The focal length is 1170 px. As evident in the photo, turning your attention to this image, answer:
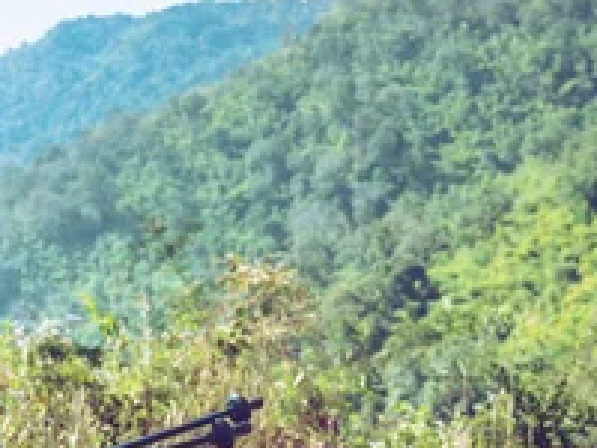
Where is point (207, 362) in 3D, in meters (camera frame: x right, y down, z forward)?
(-0.52, 0.79, 6.70)

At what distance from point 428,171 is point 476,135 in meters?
3.66

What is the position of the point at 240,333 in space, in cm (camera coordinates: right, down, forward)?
(-34, 65, 698)

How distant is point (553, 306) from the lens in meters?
42.4

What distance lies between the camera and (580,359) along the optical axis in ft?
26.5

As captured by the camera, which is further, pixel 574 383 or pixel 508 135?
pixel 508 135

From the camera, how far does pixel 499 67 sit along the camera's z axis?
78.6m

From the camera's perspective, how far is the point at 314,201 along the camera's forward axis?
70782mm

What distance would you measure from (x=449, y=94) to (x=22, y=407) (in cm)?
7497

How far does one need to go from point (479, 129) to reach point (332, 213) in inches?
425

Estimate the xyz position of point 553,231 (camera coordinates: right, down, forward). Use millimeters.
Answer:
(10034, 400, 50377)

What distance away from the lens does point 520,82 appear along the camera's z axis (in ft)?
249

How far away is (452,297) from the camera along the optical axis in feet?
154

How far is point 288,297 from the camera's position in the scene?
26.8 feet

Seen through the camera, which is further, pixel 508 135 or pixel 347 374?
pixel 508 135

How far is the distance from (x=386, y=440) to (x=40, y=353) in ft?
7.54

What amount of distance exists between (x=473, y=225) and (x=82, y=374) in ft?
166

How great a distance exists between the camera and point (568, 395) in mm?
6259

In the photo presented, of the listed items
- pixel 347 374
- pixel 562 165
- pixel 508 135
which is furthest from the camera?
pixel 508 135

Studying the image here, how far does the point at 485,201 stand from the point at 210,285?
50892 millimetres

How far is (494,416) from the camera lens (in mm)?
6065

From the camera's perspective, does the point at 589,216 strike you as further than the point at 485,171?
No

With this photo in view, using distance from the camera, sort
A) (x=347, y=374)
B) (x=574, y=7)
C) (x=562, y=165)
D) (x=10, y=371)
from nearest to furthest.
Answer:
(x=10, y=371)
(x=347, y=374)
(x=562, y=165)
(x=574, y=7)
